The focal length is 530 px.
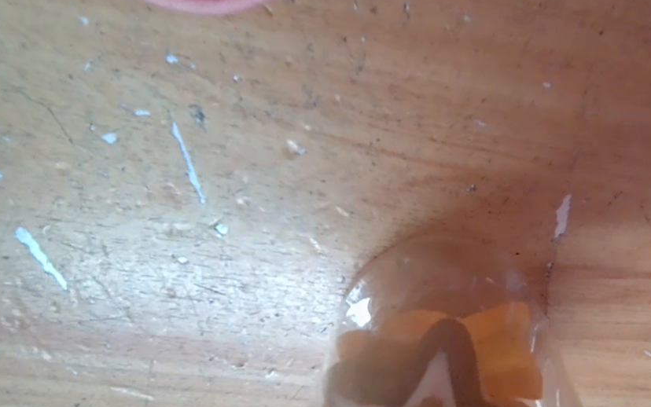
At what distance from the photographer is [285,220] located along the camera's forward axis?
15.7cm

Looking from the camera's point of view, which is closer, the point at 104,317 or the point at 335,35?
the point at 335,35

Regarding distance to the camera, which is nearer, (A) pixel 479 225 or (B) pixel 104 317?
(A) pixel 479 225

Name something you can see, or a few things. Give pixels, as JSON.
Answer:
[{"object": "clear plastic jar", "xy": [444, 378]}]

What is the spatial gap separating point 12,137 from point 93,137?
2.1 centimetres

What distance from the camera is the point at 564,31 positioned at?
13.0 cm

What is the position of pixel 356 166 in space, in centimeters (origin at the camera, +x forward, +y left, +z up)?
(14.9, -1.0, 0.9)

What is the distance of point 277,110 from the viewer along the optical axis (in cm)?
14.9

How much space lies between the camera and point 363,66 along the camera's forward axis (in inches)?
5.60

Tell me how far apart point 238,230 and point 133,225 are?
0.03 metres

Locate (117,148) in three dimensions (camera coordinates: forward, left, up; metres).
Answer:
(0.160, 0.052, 0.012)

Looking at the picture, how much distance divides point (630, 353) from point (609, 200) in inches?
1.94

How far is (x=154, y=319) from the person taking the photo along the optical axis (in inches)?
6.78

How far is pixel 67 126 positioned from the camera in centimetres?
16.1

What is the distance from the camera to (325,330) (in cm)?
16.4

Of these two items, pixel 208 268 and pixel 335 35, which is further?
pixel 208 268

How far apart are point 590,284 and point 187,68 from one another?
0.407ft

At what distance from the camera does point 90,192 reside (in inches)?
6.48
